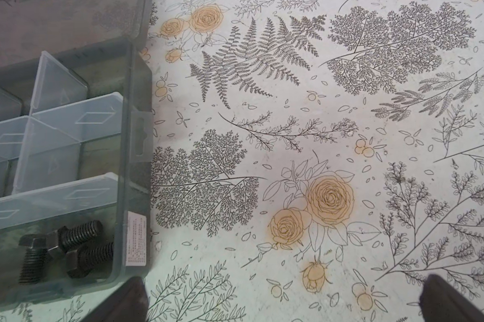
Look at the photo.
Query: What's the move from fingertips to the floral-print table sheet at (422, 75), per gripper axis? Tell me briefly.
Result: Looks like 5.3 inches right, 0.4 inches up and 7.9 inches forward.
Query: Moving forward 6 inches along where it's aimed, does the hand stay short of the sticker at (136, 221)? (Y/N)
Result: N
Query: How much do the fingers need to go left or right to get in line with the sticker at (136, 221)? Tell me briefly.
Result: It comes to 4.3 inches left.
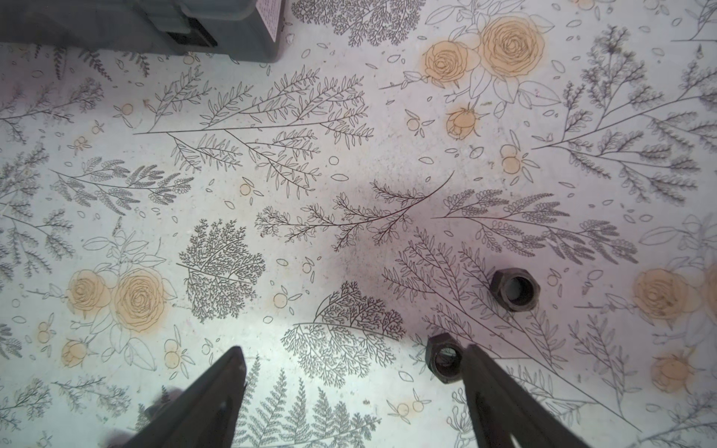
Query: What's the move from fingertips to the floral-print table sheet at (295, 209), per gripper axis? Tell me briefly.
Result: Looks like 1.4 inches left, 0.7 inches up and 3.5 inches forward.
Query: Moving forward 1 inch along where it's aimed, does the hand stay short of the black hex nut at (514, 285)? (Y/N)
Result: Y
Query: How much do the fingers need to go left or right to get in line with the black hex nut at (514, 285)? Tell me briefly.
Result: It comes to 3.7 inches right.
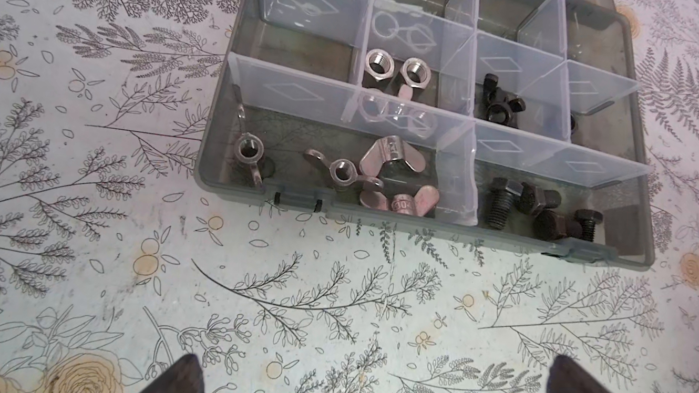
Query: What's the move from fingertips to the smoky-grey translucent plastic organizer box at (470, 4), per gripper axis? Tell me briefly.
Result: Looks like 2.7 inches right, 2.9 inches up and 8.3 inches forward.
